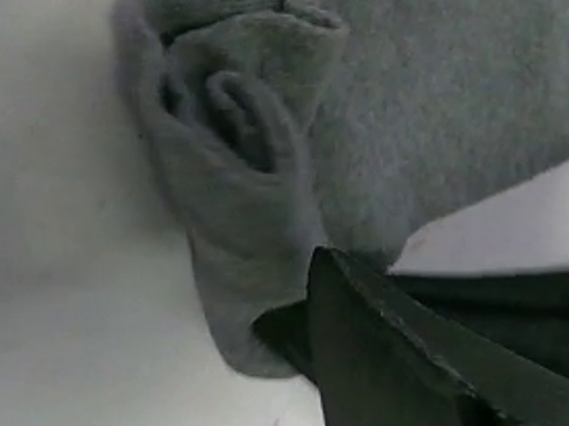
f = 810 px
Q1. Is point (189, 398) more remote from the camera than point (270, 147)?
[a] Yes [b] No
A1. [a]

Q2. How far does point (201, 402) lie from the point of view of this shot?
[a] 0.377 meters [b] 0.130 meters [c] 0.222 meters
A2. [c]

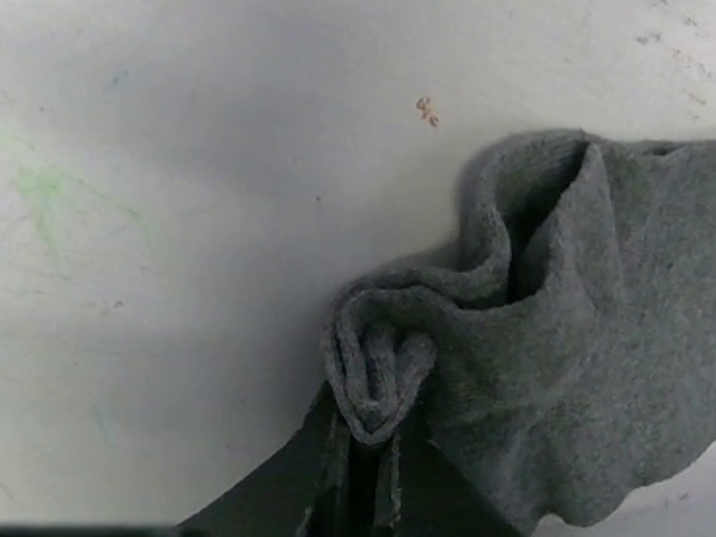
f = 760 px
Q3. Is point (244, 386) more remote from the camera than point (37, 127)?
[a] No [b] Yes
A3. [b]

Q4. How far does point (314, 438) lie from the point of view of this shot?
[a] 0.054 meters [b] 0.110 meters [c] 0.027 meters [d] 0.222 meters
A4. [b]

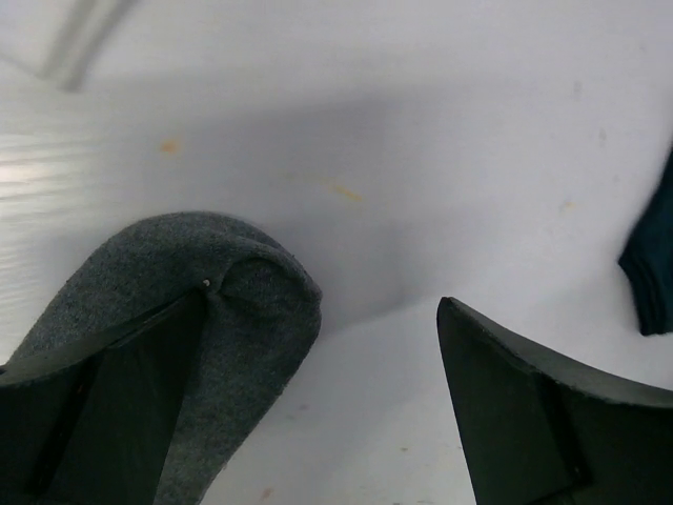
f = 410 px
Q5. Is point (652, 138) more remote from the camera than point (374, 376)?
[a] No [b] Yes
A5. [b]

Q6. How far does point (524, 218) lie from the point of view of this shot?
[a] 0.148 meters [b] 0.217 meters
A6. [b]

